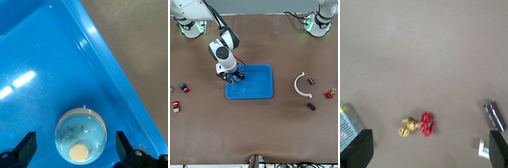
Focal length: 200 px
depth reading for the red valve at (427, 123): 42.1 centimeters
the red valve at (427, 123) horizontal side vs hand: Left
